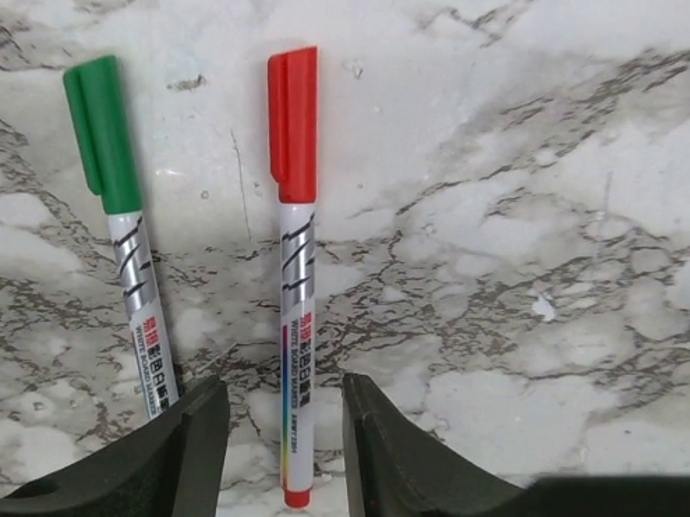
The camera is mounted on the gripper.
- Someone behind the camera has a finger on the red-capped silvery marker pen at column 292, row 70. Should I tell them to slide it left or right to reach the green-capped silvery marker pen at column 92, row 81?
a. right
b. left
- b.
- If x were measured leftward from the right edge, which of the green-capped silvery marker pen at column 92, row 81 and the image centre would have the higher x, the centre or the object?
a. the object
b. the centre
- a.
